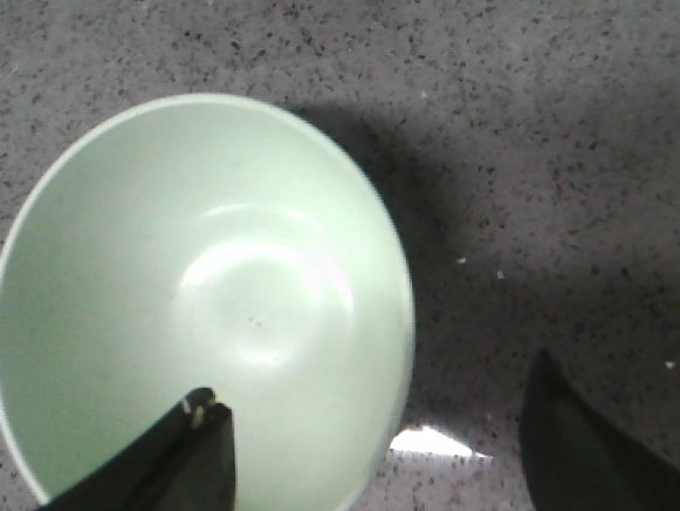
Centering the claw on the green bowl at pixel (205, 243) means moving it 64mm to the left and 1mm up.
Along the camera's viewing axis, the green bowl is 224mm out.
